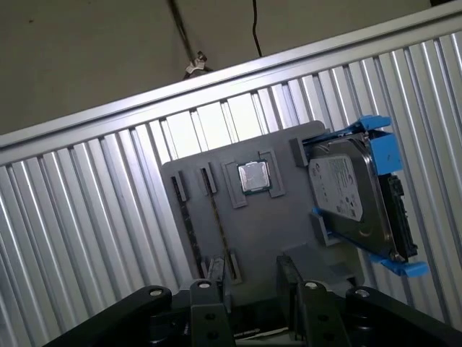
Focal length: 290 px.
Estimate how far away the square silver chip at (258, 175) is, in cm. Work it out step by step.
True size ≈ 3.4 cm
Endpoints: (240, 179), (269, 174)
Size in pixels = √((269 − 240)² + (179 − 174)²) = 29 px
Depth = focal length × true size ÷ size in pixels = 290 × 3.4 ÷ 29 = 34.0 cm
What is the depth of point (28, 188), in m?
0.350
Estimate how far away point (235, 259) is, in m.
0.349
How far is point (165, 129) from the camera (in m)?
0.351
